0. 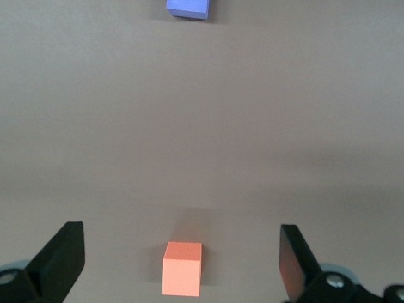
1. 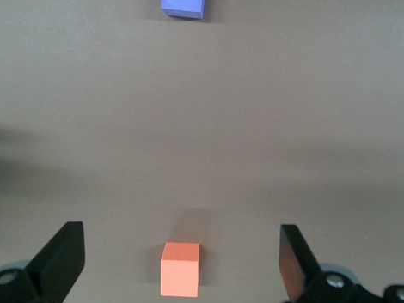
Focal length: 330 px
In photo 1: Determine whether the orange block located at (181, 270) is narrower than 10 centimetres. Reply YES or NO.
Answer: YES
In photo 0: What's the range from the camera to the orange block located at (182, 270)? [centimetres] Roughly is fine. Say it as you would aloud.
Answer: fifty-four centimetres
